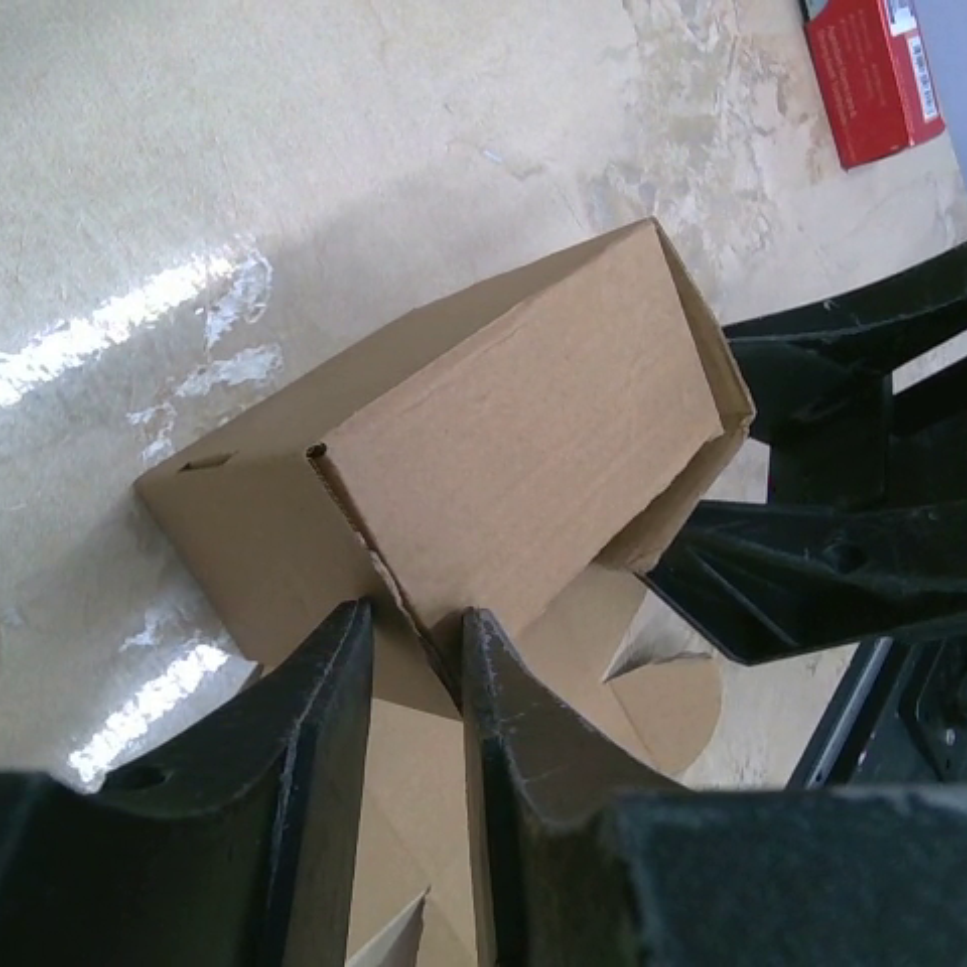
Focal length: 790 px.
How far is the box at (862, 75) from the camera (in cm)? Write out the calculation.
True size ≈ 5.6 cm
Opposite edges: (821, 86), (926, 58)
Apparent size = √((926 − 821)² + (86 − 58)²) = 109 px
Depth = focal length × true size / apparent size = 790 × 5.6 / 109 = 40.6 cm
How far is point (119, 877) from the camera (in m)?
0.043
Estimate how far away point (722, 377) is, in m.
0.202
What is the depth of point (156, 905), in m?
0.048
